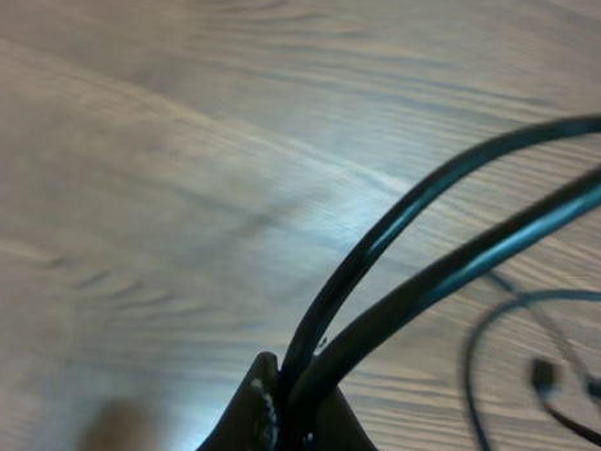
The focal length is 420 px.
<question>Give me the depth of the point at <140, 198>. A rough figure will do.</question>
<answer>37 centimeters</answer>
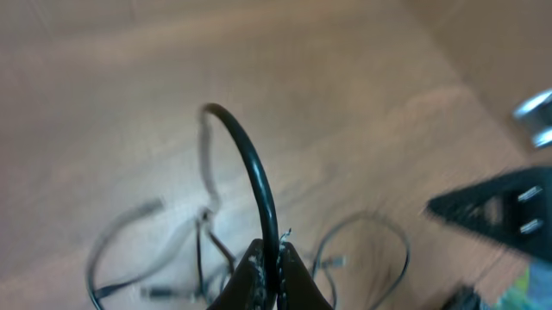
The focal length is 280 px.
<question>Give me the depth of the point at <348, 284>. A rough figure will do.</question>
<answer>47 centimeters</answer>
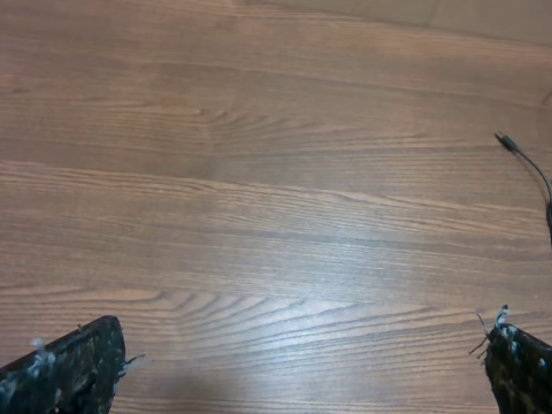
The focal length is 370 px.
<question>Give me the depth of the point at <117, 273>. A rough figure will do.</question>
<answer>49 centimeters</answer>
